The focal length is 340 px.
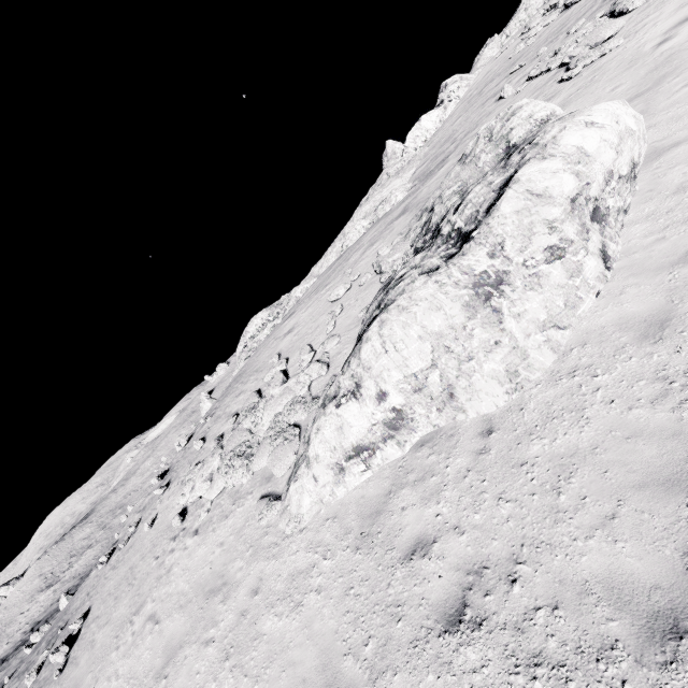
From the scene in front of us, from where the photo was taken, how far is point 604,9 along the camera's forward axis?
57.1 feet

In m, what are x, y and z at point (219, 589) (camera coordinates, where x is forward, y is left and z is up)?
(8.01, 2.89, -5.72)

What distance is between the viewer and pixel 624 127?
257 inches

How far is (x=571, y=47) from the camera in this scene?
51.7ft

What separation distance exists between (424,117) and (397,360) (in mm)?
28652

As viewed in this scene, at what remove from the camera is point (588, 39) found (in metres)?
15.1

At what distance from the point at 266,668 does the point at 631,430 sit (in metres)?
6.91

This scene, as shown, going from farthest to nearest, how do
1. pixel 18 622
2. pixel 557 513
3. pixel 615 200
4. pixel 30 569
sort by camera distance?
pixel 30 569 → pixel 18 622 → pixel 615 200 → pixel 557 513

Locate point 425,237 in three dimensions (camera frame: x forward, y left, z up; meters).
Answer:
(11.75, -2.77, 3.65)

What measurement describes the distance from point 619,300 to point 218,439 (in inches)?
540

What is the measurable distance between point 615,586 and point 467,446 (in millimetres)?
2734

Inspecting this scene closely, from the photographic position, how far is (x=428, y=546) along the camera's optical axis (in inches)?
215

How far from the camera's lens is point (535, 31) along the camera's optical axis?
23.8 meters

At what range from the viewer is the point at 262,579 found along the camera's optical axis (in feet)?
24.0

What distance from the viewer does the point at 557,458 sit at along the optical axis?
511 cm

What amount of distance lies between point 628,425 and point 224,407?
53.0ft

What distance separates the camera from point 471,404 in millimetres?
6559

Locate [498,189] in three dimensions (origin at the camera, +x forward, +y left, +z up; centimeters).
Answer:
(751, -337, 337)

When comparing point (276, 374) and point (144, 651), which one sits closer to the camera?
point (144, 651)

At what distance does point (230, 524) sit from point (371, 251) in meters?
12.6

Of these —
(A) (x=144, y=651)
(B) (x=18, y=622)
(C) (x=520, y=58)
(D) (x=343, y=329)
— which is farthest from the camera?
(B) (x=18, y=622)

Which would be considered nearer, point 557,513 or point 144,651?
point 557,513

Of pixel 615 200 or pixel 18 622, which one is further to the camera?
pixel 18 622
